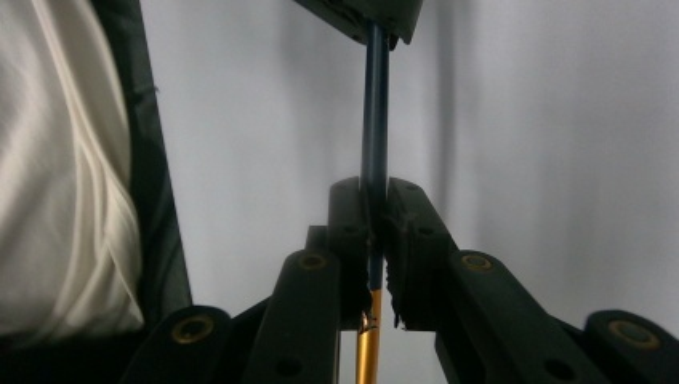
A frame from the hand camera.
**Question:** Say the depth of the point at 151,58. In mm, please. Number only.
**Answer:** 194

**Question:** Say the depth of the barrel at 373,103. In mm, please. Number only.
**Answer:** 89

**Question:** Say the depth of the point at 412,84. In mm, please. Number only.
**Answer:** 167

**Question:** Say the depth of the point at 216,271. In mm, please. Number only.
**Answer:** 208

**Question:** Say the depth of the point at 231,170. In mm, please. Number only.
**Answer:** 195

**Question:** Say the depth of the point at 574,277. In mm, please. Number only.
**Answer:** 167

